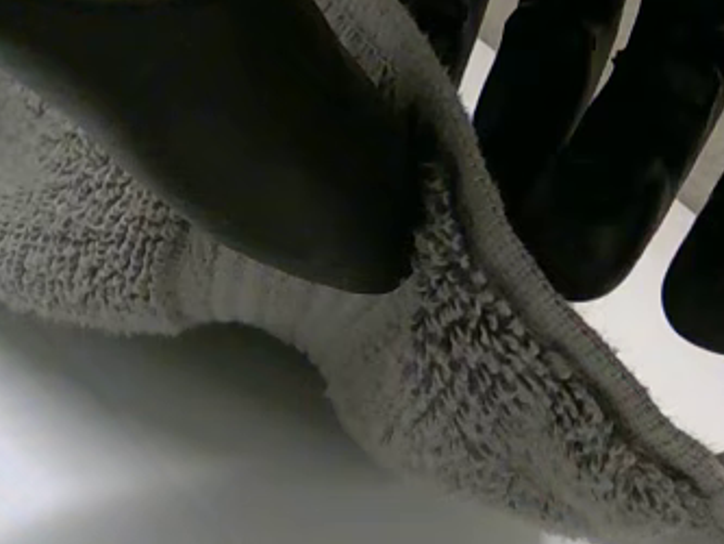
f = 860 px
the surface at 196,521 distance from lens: 17.0cm
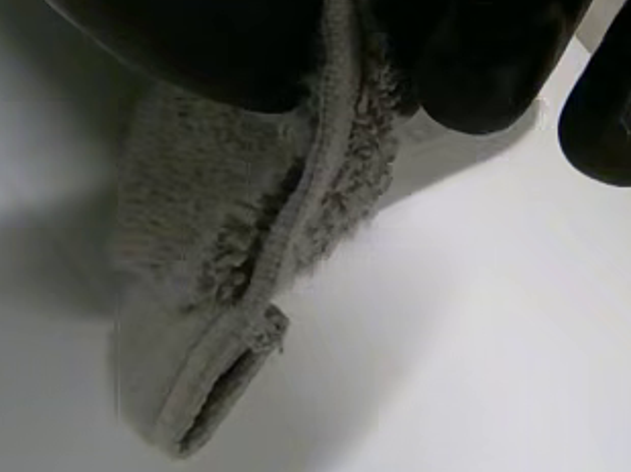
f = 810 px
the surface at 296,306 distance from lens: 22.2cm
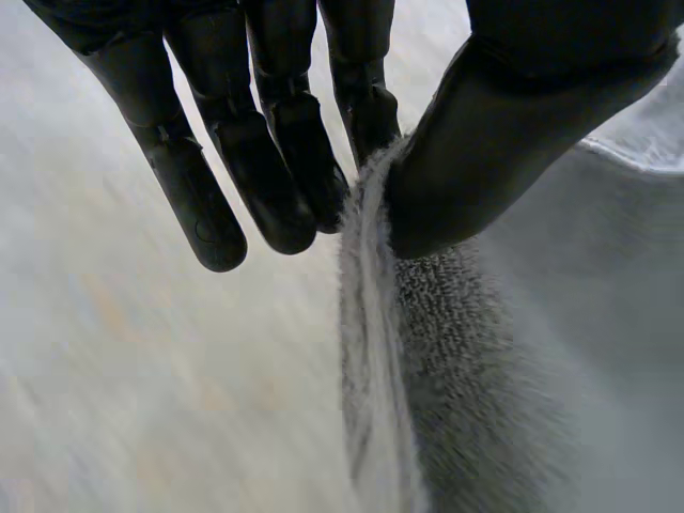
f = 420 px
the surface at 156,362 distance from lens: 51.8cm
